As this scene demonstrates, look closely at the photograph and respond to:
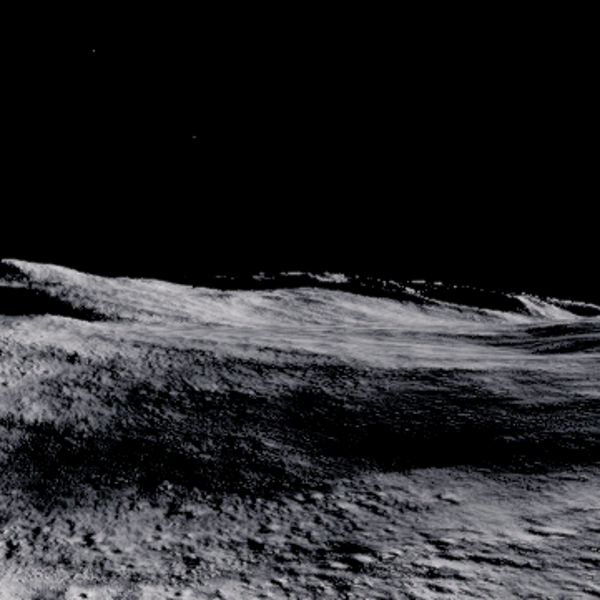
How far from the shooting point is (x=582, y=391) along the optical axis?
57608mm

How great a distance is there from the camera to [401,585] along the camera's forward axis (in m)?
19.8

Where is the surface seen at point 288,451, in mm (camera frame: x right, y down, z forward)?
(-1068, 14339, 47559)

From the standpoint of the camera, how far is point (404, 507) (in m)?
31.5

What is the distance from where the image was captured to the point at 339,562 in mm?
23560

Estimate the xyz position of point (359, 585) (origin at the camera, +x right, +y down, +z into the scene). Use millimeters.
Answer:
(2491, 11949, 20359)

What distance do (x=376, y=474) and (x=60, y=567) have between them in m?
23.3

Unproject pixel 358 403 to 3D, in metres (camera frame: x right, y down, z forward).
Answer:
(6.89, 12.67, 61.58)

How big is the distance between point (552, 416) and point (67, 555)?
42.0 meters

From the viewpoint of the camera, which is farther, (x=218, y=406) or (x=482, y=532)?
(x=218, y=406)

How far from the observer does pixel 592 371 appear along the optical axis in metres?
71.9

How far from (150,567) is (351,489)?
16226mm

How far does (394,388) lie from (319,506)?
36.2 m

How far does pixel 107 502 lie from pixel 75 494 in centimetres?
401

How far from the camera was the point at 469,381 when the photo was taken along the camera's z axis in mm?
69530

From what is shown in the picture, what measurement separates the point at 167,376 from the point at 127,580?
55.4 metres

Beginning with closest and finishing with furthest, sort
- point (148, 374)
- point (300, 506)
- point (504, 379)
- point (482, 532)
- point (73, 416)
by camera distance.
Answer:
point (482, 532) → point (300, 506) → point (73, 416) → point (504, 379) → point (148, 374)

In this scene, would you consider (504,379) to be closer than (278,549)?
No

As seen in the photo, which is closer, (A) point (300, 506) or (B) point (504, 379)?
(A) point (300, 506)

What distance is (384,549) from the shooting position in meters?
24.8

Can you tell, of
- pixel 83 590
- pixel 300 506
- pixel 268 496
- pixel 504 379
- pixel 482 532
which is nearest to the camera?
pixel 83 590

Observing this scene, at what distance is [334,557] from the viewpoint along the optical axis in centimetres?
2437

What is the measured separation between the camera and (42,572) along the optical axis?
2575 cm
